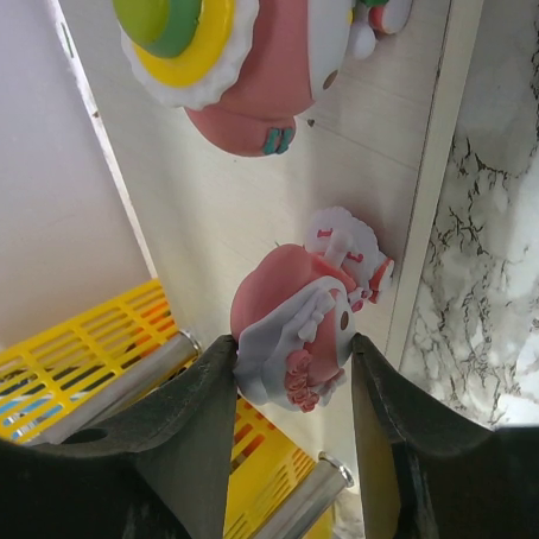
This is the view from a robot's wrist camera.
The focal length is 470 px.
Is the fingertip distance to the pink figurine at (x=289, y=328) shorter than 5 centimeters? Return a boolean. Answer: true
